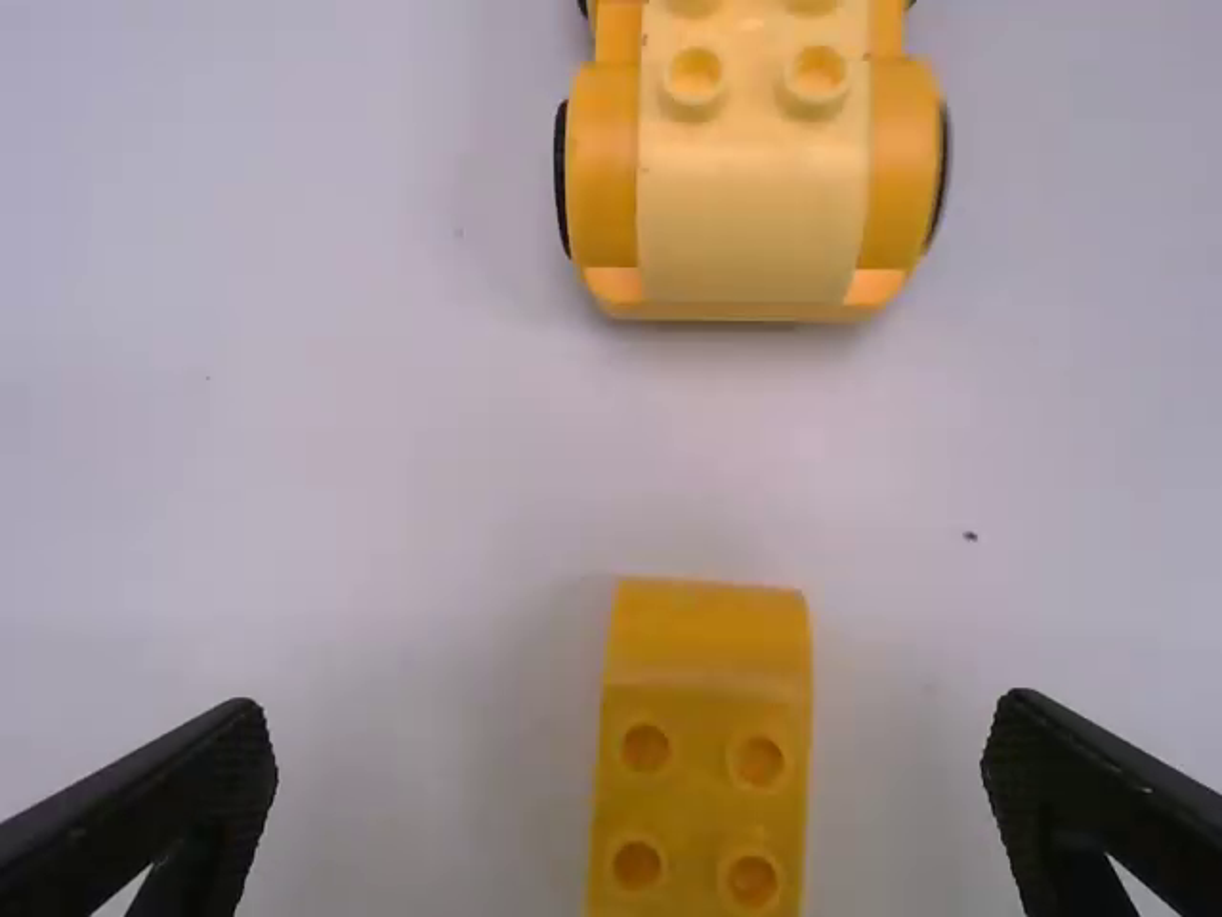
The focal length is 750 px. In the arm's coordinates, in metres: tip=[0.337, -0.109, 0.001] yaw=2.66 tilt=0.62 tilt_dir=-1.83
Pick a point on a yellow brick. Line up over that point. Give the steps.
Yellow brick: at (705, 755)
Going straight down, the gripper lands at: (644, 719)
Gap right in the image ≈ 0.009 m
Gap up in the image ≈ -0.006 m
Image right, in the arm's axes = (cos(yaw), sin(yaw)) = (cos(2.66), sin(2.66)) = (-0.886, 0.463)
Image up, in the arm's axes = (-sin(yaw), cos(yaw)) = (-0.463, -0.886)
Move = gap right * image right + gap up * image up = 0.009 * (-0.886, 0.463) + (-0.006) * (-0.463, -0.886) = (-0.005, 0.009) m
Goal = tip + move = (0.337, -0.109) + (-0.005, 0.009) = (0.332, -0.100) m
Distance to move = sqrt((-0.005)^2 + 0.009^2) = 0.010 m
Lined up before moving (within 0.02 m)? 0.010 < 0.02, so yes
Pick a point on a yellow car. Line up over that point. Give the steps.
Yellow car: at (749, 201)
Going straight down, the gripper lands at: (644, 719)
Gap right in the image ≈ 0.017 m
Gap up in the image ≈ 0.072 m
Image right, in the arm's axes = (cos(yaw), sin(yaw)) = (cos(2.66), sin(2.66)) = (-0.886, 0.463)
Image up, in the arm's axes = (-sin(yaw), cos(yaw)) = (-0.463, -0.886)
Move = gap right * image right + gap up * image up = 0.017 * (-0.886, 0.463) + 0.072 * (-0.463, -0.886) = (-0.048, -0.056) m
Goal = tip + move = (0.337, -0.109) + (-0.048, -0.056) = (0.289, -0.165) m
Distance to move = sqrt((-0.048)^2 + (-0.056)^2) = 0.074 m
Lined up before moving (within 0.02 m)? 0.074 >= 0.02, so no
